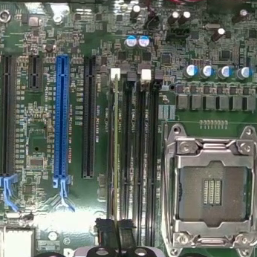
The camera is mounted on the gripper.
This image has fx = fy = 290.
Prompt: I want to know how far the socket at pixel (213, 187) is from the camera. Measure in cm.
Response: 23.2 cm

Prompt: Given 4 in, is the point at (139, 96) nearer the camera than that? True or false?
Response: false

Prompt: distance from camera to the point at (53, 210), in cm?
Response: 22.2 cm

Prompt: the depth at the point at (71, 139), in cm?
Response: 22.2 cm

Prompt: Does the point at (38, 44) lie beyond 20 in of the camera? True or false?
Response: false

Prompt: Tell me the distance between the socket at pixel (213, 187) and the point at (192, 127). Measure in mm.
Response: 49 mm

